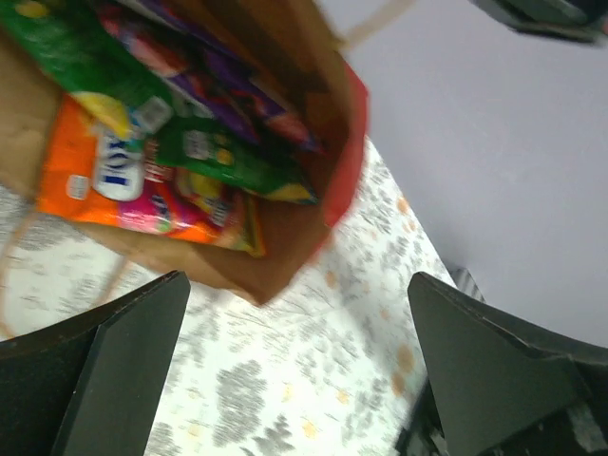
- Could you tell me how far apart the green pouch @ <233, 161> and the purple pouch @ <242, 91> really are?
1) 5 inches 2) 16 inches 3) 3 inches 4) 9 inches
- 3) 3 inches
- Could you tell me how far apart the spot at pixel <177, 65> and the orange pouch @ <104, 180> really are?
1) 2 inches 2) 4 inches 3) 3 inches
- 2) 4 inches
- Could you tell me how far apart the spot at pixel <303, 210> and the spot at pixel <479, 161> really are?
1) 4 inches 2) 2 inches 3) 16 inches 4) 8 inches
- 3) 16 inches
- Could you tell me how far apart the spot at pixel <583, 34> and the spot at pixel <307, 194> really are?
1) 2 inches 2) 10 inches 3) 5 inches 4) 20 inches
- 2) 10 inches
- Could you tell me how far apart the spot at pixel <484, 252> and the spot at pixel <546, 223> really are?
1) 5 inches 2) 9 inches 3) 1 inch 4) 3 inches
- 1) 5 inches
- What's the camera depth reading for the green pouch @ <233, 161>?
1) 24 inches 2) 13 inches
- 2) 13 inches
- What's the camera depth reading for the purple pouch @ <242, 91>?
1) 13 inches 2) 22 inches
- 1) 13 inches
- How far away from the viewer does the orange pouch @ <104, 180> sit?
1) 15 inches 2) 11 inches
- 2) 11 inches
